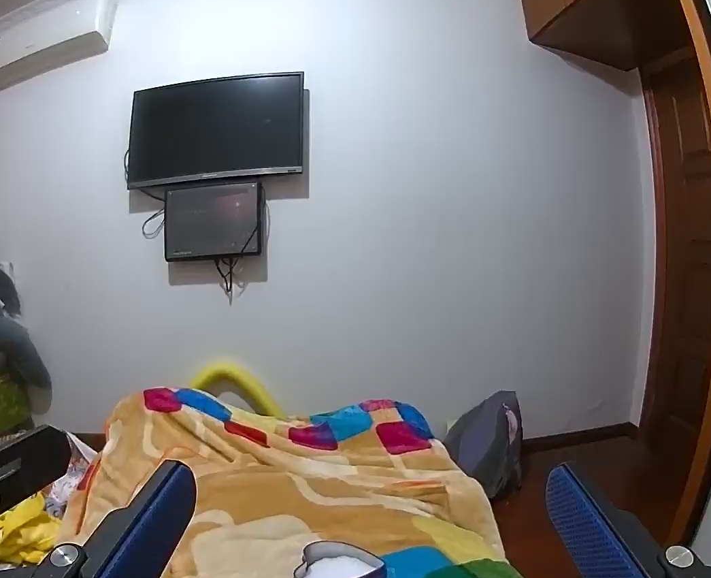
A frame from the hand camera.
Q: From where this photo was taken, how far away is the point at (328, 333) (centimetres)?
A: 169.1 centimetres
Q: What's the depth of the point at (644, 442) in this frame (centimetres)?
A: 174.1 centimetres
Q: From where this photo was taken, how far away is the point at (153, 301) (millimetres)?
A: 1610 millimetres
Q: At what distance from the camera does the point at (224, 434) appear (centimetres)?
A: 83.2 centimetres
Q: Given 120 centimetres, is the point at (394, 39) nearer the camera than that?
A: no
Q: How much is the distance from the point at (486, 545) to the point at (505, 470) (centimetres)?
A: 111.9 centimetres
